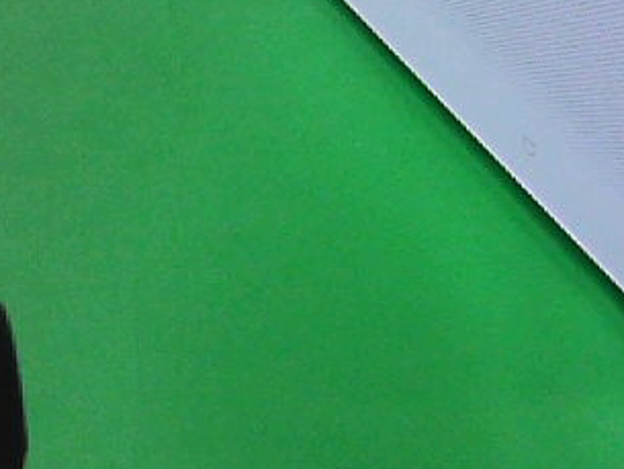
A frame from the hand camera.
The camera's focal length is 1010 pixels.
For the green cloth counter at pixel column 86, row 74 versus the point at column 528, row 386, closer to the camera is the point at column 528, row 386.
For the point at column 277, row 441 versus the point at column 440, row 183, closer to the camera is the point at column 277, row 441.
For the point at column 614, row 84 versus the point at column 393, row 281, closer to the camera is the point at column 614, row 84.
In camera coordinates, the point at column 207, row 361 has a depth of 0.411 metres.
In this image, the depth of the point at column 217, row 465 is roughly 0.387 metres.
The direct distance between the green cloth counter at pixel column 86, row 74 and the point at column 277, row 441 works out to 0.211 metres.
